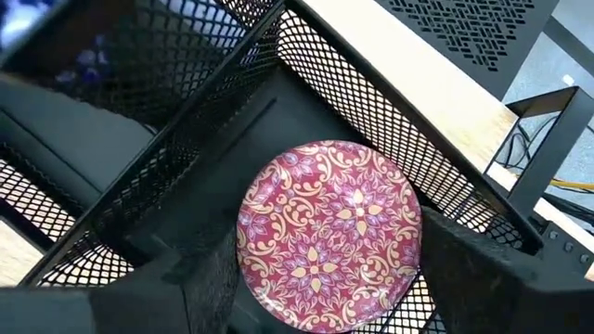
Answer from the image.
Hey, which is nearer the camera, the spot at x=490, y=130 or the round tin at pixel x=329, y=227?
The round tin at pixel x=329, y=227

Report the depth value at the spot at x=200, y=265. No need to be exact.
Roughly 0.06 metres

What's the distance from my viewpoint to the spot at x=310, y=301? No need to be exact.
Roughly 0.09 metres

